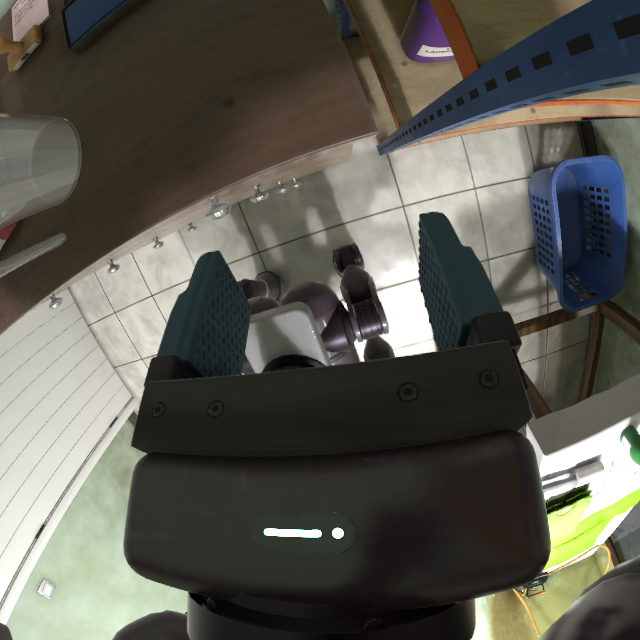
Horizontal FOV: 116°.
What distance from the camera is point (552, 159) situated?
0.93 meters

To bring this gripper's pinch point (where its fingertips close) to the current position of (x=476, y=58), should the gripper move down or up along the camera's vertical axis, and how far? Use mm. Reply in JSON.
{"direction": "up", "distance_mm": 193}

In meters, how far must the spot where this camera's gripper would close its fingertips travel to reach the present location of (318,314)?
0.60

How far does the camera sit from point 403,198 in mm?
1097

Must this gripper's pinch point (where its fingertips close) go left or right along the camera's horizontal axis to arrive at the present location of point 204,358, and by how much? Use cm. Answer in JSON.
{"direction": "left", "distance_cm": 4.0}

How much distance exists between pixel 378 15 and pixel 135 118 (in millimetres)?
583

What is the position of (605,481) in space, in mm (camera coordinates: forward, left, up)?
(644, -956, -541)

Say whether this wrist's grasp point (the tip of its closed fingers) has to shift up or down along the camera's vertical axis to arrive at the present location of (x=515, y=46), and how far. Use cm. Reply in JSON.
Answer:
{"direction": "up", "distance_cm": 14.9}

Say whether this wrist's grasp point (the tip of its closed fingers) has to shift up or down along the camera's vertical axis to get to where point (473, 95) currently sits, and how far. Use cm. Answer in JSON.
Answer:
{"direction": "up", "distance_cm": 17.6}

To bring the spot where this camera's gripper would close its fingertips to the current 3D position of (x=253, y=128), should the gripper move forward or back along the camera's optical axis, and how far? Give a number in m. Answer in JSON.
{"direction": "forward", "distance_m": 0.087}

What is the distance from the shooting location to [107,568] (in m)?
1.08

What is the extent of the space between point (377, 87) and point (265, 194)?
68.9 cm

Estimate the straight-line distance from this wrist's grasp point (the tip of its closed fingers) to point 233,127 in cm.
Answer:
17.5

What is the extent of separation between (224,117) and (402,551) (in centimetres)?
28.2

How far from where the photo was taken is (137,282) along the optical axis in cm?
134.9

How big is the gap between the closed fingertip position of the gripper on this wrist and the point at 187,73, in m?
0.23

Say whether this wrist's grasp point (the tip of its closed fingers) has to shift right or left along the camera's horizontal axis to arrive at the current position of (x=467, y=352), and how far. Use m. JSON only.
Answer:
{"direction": "right", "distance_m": 0.030}

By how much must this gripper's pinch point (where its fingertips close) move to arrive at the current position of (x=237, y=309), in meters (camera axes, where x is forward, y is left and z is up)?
(0.003, 0.037, -0.018)

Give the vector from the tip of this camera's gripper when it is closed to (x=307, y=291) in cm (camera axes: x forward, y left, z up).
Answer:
(61.3, 3.1, 4.4)

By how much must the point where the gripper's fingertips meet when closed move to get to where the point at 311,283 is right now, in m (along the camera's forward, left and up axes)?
(0.634, 0.023, 0.066)
